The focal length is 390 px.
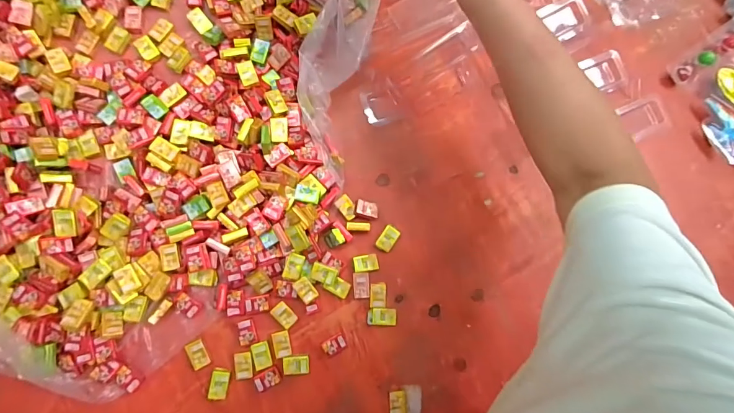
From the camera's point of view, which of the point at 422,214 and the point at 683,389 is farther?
the point at 422,214

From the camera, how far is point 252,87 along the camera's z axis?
0.41 meters

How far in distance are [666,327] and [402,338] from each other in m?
0.25

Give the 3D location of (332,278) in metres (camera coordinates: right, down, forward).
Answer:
(-0.035, 0.074, 0.398)

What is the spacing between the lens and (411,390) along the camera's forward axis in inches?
16.00

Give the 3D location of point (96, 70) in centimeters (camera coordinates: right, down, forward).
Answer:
(-28.3, -14.2, 40.4)

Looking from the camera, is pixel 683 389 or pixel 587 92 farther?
pixel 587 92

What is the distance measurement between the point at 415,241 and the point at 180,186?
0.819ft

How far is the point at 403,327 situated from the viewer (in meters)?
0.42

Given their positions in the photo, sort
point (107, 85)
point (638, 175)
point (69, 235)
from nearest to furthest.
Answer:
point (638, 175) → point (69, 235) → point (107, 85)

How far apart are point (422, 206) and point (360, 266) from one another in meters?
0.10

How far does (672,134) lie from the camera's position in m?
0.48

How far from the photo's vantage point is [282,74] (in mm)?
420

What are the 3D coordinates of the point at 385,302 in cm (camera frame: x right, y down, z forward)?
(1.9, 10.1, 40.9)

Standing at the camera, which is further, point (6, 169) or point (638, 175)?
point (6, 169)

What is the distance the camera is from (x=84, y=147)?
394mm

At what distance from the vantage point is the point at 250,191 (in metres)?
0.39

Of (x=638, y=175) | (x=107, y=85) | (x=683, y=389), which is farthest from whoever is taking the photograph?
(x=107, y=85)

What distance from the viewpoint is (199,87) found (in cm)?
40.5

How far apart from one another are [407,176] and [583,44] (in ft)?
0.95

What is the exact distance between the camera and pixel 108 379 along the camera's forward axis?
14.58 inches

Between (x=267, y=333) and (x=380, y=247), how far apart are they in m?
0.15

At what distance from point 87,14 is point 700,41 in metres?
0.73
